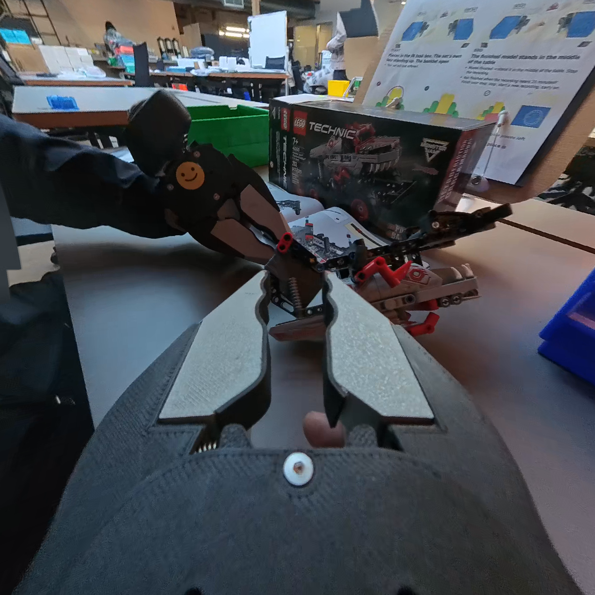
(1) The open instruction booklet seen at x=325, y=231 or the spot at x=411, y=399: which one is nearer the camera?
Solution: The spot at x=411, y=399.
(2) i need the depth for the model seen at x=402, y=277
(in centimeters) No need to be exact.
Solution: Approx. 17 centimeters.
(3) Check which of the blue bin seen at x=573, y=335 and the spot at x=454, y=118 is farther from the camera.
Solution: The spot at x=454, y=118.
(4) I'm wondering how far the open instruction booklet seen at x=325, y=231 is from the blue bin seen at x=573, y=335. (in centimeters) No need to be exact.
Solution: Approx. 26 centimeters.
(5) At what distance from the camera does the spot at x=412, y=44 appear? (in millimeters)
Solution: Approx. 399 millimeters.
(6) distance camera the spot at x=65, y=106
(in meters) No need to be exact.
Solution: Approx. 0.67 meters.
